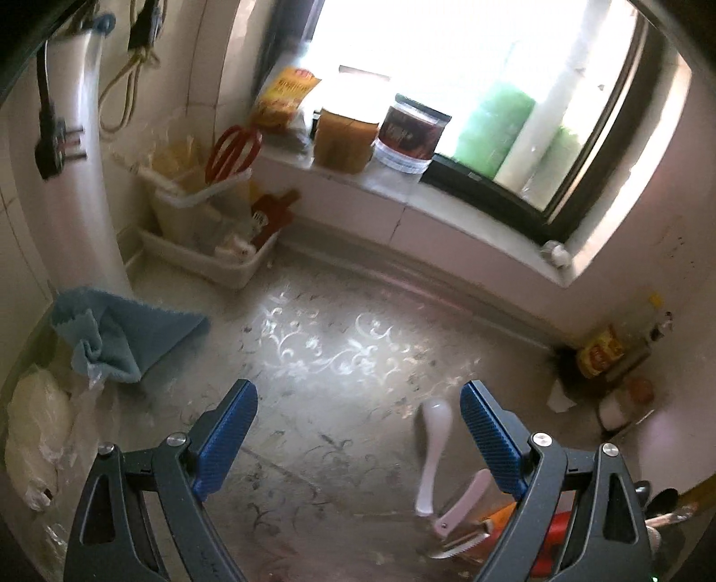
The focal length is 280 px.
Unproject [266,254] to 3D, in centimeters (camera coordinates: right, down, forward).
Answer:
(-12.3, -7.1, 35.8)

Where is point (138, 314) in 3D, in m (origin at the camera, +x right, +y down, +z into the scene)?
(-0.192, 0.006, 0.188)

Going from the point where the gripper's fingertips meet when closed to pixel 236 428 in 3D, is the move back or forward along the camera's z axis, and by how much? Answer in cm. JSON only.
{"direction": "back", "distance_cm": 4.2}

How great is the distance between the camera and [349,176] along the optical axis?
0.339 metres

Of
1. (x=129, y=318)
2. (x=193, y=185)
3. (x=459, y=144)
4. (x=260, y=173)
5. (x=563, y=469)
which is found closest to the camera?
(x=563, y=469)

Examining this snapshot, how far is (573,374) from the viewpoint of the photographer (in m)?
0.391

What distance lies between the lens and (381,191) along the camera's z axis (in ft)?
1.107

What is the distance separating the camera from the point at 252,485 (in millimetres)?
193

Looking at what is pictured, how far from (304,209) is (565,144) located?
1.924ft

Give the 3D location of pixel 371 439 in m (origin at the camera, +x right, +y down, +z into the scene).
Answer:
(0.015, 0.133, 0.254)

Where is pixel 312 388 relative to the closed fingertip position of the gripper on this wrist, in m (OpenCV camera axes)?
(-0.045, 0.049, 0.143)

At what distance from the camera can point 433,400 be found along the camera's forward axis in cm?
30.4

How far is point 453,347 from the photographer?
0.366m

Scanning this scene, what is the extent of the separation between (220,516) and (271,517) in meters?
0.046

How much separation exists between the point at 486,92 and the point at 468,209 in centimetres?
32.7

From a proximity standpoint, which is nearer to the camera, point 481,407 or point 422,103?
point 481,407

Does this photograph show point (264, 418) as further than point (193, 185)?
No

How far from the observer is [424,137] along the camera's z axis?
277 mm

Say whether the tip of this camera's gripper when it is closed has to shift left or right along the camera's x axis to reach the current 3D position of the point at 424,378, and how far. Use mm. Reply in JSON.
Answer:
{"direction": "right", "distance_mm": 83}

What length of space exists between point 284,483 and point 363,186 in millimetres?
348

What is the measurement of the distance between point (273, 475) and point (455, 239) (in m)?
0.352

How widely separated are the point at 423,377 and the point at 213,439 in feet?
0.930

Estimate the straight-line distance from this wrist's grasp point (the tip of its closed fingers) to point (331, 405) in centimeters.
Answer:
15.3

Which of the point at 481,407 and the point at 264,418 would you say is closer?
the point at 481,407

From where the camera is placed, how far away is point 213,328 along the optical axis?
280 mm

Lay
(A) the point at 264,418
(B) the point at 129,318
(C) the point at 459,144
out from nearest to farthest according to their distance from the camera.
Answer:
(B) the point at 129,318 < (A) the point at 264,418 < (C) the point at 459,144

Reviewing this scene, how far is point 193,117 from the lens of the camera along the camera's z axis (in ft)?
0.904
